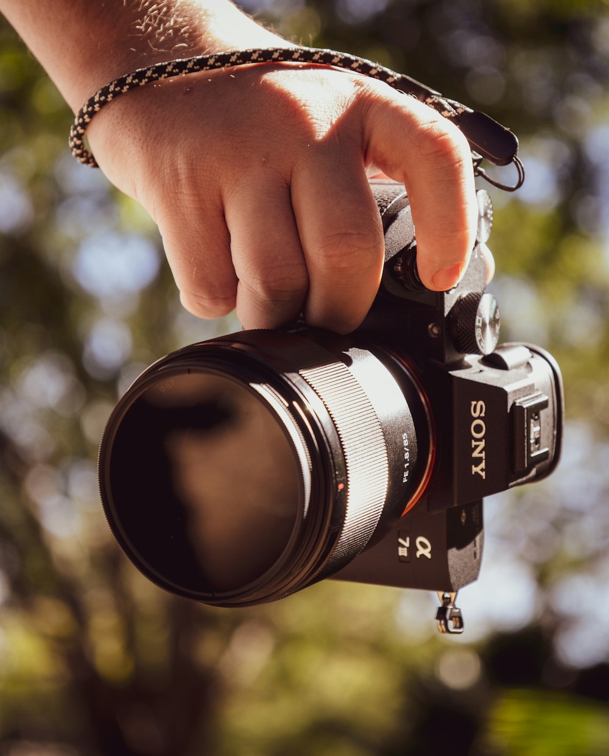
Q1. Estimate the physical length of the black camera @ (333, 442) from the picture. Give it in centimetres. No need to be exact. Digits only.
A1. 14

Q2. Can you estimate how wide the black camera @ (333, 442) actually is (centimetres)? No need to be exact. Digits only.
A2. 10

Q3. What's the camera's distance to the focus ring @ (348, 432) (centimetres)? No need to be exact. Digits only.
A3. 37

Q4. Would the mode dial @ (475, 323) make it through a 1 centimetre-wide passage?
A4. No.

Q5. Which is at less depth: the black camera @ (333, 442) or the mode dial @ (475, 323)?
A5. black camera

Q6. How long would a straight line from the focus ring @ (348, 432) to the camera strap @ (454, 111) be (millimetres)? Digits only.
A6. 111

